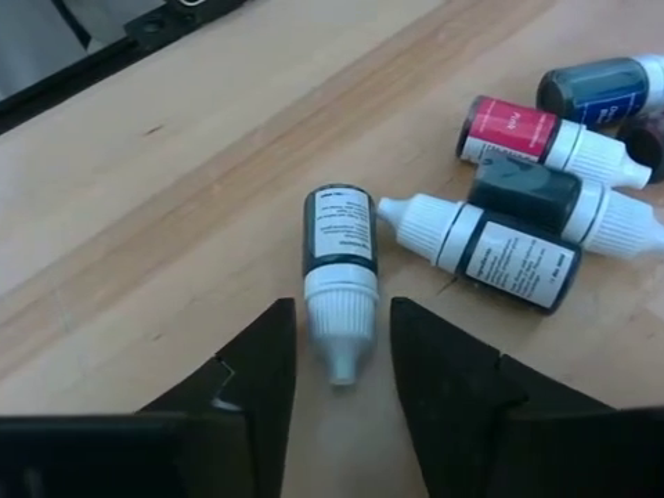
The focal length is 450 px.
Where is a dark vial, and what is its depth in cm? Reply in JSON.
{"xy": [524, 191], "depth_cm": 10.7}
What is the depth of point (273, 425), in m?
0.072
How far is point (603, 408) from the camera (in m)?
0.061
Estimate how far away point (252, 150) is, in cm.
14.8
